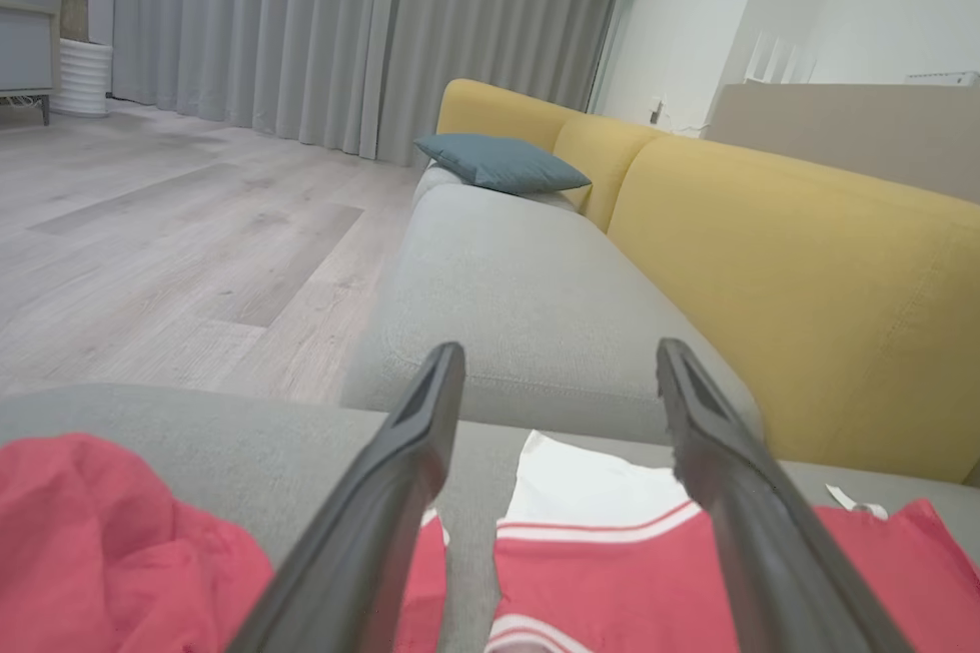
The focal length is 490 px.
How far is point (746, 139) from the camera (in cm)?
154.1
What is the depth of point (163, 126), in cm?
266.5
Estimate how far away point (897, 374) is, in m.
0.60
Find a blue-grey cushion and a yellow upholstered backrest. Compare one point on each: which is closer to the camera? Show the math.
Blue-grey cushion: at (501, 163), depth: about 160.3 cm
Yellow upholstered backrest: at (874, 295), depth: about 61.2 cm
Compare the depths: 61.2 < 160.3
Closer: yellow upholstered backrest
